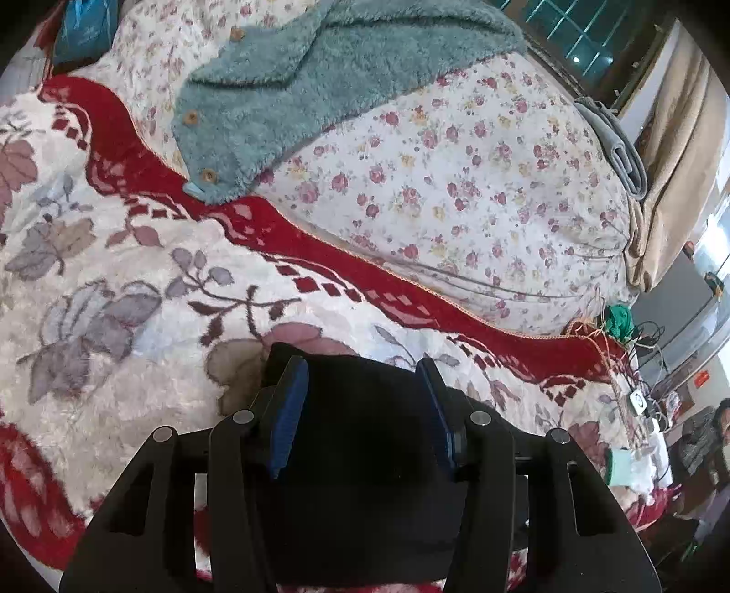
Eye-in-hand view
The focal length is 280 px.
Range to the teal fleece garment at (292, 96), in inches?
13.6 inches.
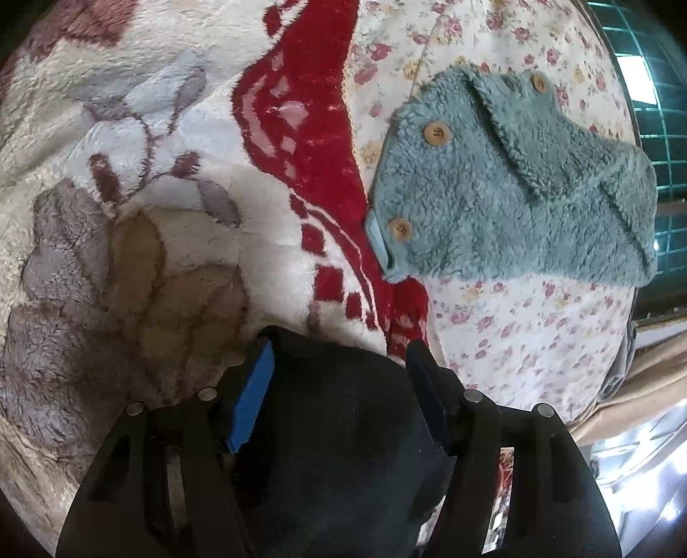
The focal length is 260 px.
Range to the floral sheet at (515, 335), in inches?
15.1 inches.
